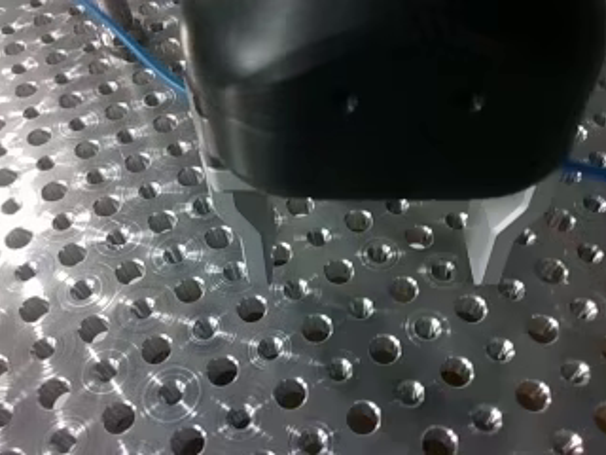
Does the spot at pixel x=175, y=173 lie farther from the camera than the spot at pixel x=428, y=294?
Yes
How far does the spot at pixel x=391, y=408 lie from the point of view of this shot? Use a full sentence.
In camera coordinates, the spot at pixel x=391, y=408 has a depth of 5.8 in.
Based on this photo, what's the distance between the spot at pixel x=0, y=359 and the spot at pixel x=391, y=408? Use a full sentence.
The segment joining the spot at pixel x=0, y=359 and the spot at pixel x=391, y=408 has a length of 4.3 in.
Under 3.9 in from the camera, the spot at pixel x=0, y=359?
No
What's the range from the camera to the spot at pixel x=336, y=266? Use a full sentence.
Looking through the camera, the spot at pixel x=336, y=266 is about 6.9 in away.
